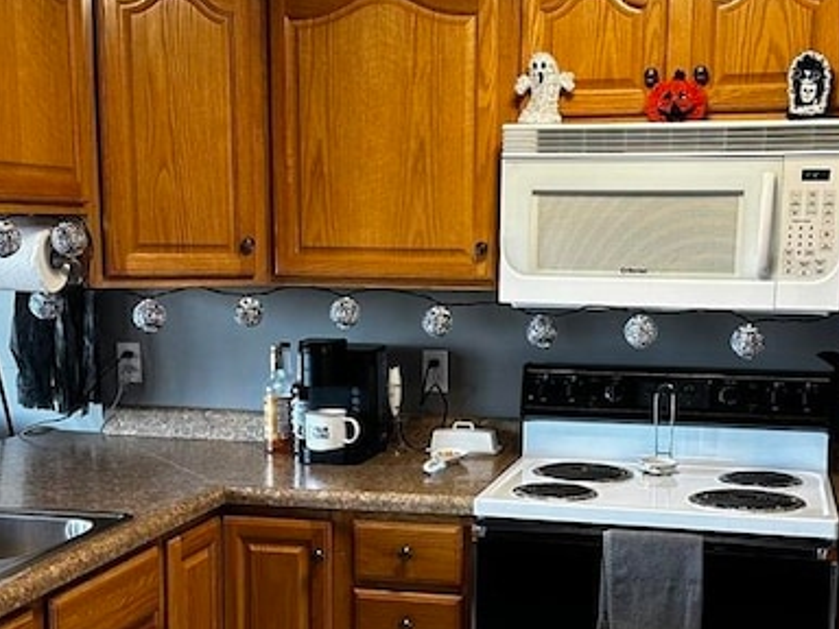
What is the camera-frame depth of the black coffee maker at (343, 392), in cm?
308.8
